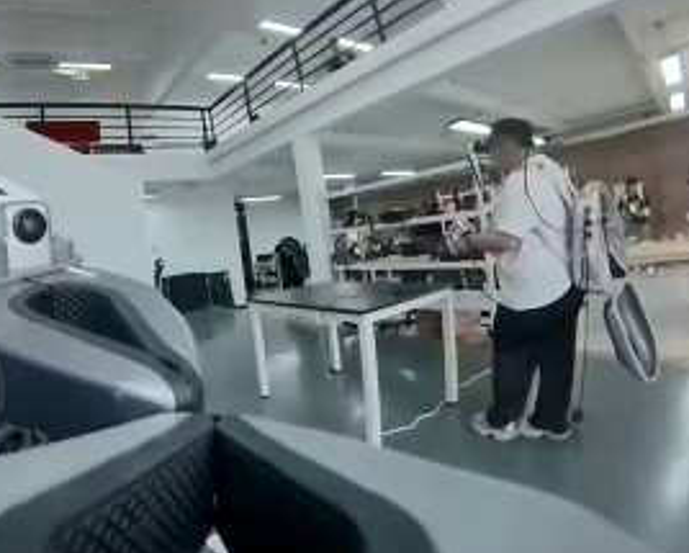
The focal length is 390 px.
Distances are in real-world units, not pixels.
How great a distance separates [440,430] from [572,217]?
1096 mm

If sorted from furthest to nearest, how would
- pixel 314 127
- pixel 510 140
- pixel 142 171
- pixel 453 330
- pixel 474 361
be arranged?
pixel 142 171 > pixel 314 127 > pixel 474 361 > pixel 453 330 > pixel 510 140

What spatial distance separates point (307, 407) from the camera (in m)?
2.274

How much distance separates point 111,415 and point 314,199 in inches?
158.78

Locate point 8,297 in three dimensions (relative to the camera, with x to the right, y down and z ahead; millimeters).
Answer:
(-139, 14, 124)

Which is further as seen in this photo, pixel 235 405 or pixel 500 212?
pixel 235 405

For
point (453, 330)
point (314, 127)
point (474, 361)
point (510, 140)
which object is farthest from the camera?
point (314, 127)

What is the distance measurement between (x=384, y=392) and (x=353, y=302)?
810 mm

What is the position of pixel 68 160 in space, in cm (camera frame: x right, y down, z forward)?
(-256.5, -106.5, 291.0)

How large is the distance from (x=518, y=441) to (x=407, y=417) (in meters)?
0.561

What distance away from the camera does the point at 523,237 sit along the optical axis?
5.265 ft

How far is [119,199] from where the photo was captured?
3415 mm

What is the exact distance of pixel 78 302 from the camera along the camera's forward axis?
15.5 centimetres

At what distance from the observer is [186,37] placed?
208.38 inches

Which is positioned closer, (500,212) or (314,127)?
(500,212)

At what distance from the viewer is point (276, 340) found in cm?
391.4

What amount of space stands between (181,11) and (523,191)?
6143mm

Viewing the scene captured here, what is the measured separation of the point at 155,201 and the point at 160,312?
6157 millimetres

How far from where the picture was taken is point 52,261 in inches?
6.51

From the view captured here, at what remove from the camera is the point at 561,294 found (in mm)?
1651

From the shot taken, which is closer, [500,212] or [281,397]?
[500,212]

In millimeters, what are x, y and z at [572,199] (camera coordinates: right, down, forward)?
(945, -283, 1577)

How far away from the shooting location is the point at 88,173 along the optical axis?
3.103 meters
